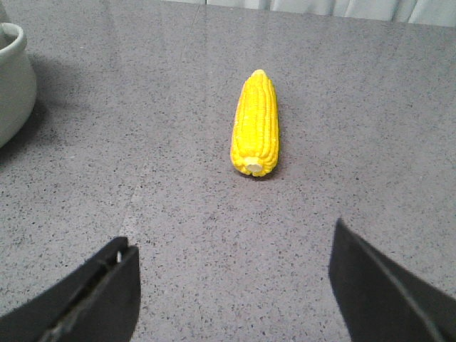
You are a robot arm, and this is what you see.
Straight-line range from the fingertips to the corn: 26 centimetres.
